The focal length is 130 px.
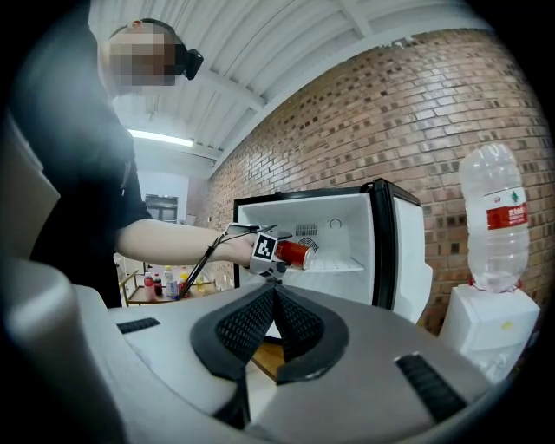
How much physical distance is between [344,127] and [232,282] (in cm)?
223.5

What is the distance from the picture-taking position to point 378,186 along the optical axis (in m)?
0.257

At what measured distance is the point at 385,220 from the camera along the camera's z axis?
24.7 cm

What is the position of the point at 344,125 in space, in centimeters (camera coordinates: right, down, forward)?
(45.2, -62.5, 69.8)

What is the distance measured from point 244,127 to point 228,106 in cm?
42.9

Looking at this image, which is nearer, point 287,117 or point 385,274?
point 385,274

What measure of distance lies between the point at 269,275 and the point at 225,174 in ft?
7.539

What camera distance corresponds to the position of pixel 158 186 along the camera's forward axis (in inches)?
131.97

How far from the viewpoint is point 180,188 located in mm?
3816

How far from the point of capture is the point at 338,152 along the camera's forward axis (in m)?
0.743

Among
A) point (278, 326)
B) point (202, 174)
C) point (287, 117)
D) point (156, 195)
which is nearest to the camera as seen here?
point (278, 326)

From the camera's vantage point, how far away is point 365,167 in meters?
0.627

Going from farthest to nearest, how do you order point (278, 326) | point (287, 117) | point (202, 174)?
point (202, 174)
point (287, 117)
point (278, 326)

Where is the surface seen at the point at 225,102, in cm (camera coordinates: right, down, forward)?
(-75.6, -169.4, 144.0)

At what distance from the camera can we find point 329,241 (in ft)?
1.654

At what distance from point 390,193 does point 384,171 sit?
478 mm

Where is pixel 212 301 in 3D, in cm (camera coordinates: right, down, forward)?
(-4.4, 5.6, 7.4)

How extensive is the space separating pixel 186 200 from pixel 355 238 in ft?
16.465

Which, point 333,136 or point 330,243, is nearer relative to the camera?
point 330,243

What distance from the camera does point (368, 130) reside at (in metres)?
0.589

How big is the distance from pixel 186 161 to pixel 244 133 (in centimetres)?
181.3

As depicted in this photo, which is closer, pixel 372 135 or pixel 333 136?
pixel 372 135

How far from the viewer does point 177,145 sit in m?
2.051
